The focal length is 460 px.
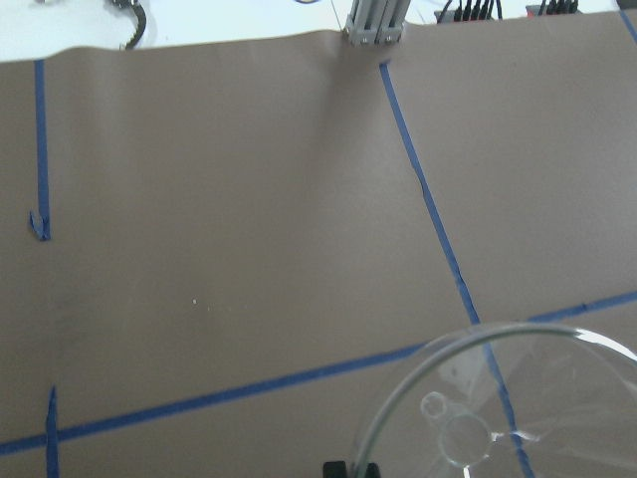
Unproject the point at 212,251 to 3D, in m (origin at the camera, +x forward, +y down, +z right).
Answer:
(0.463, 0.011, -0.106)

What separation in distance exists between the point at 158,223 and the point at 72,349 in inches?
5.62

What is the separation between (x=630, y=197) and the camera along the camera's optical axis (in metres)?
0.54

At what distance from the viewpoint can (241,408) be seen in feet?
1.31

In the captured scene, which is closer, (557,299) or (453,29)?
(557,299)

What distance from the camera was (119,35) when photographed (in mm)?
703

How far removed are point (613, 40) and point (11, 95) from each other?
0.79 m

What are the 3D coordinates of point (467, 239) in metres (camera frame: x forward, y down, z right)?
(0.499, -0.002, 0.161)

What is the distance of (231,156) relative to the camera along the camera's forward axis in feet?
1.70

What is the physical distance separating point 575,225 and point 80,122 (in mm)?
559

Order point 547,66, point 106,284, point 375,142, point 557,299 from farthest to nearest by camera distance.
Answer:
point 547,66, point 375,142, point 557,299, point 106,284

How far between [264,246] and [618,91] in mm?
521

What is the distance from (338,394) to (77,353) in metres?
0.23

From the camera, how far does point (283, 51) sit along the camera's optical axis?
58.1 cm

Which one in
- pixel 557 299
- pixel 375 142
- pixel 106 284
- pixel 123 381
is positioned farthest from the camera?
pixel 375 142

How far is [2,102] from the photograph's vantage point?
0.51 meters

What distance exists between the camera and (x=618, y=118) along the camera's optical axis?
1.951 ft

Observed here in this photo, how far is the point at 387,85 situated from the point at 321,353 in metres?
0.34

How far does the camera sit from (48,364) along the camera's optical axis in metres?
0.40

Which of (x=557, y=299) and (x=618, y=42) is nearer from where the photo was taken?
(x=557, y=299)

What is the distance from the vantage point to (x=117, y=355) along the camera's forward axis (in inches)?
16.07

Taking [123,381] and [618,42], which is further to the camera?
[618,42]

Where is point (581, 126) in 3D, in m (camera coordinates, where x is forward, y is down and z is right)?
(0.581, -0.144, 0.332)
